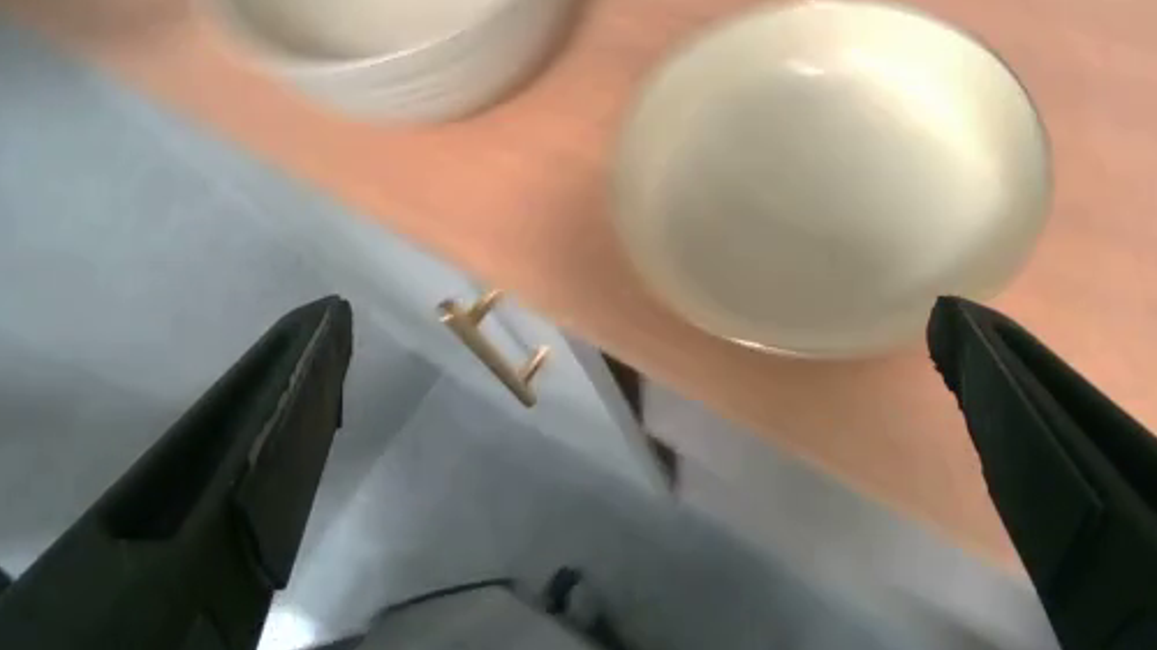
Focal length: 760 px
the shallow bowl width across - 14.5cm
